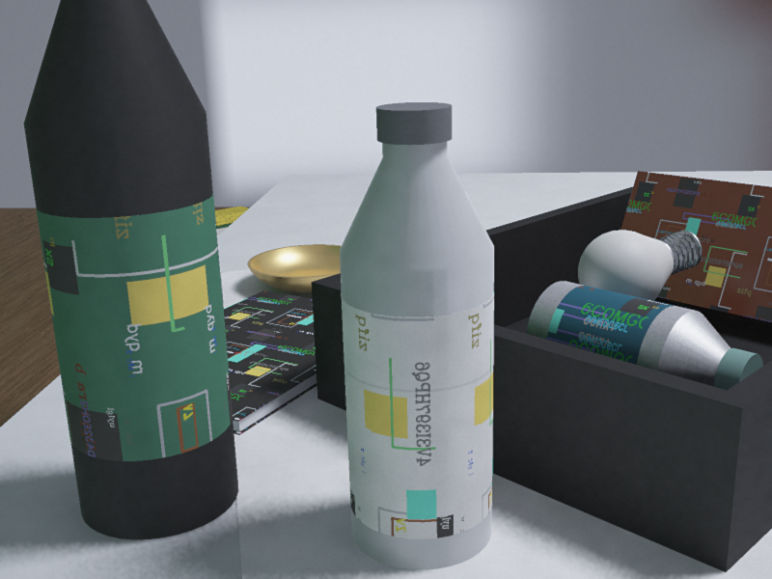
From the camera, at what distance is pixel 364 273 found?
353 mm

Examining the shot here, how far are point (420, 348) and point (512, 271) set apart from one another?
30.9cm

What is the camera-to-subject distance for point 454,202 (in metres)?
0.35

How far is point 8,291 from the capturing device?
378.1 centimetres

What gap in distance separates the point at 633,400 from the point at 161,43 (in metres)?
0.25

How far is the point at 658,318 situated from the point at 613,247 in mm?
76

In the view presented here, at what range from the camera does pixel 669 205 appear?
67.3 centimetres

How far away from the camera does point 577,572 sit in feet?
1.24

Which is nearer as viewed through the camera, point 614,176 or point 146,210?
point 146,210

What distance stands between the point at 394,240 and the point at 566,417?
132mm

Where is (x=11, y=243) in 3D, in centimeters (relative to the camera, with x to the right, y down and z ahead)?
(-189.5, -23.2, 457.2)

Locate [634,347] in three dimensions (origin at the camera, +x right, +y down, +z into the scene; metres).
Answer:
(0.136, 0.032, 0.494)

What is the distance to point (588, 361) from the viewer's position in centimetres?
40.3

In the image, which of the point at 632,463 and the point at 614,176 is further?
the point at 614,176

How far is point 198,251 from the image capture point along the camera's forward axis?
1.285 feet

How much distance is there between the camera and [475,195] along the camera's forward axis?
3.675 feet

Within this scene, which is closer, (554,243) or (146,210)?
(146,210)

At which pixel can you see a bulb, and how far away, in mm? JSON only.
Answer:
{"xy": [637, 261], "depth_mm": 553}
